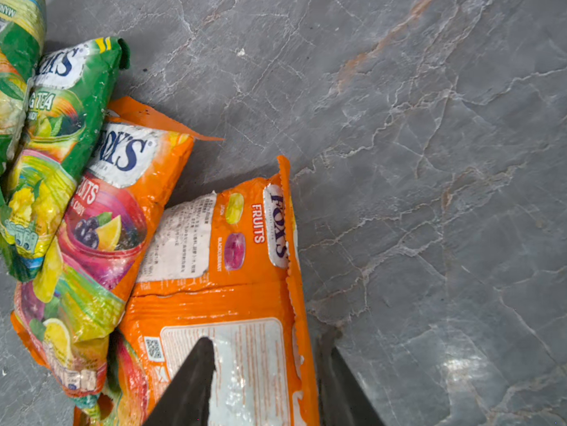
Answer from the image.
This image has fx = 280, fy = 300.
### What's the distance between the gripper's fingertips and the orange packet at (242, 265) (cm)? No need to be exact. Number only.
5

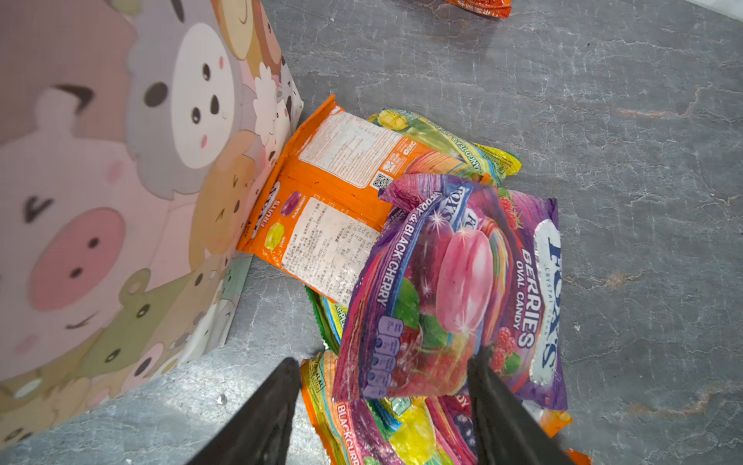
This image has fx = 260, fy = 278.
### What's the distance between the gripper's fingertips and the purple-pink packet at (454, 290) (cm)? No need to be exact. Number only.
6

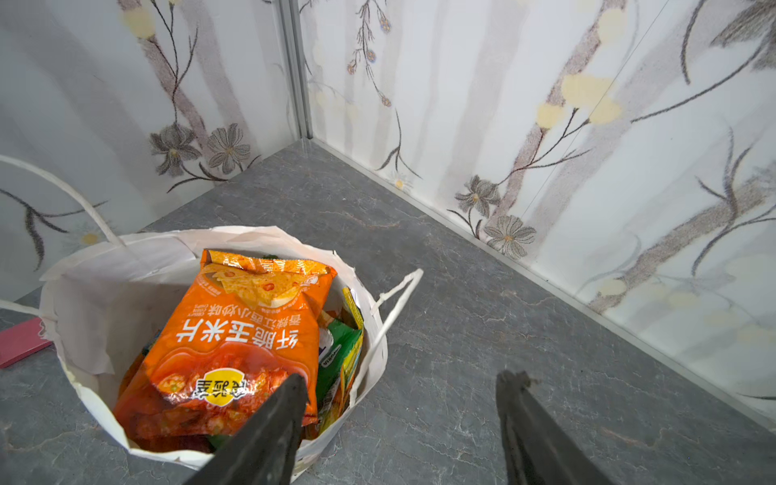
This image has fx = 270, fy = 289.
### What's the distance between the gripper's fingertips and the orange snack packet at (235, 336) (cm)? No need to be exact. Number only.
17

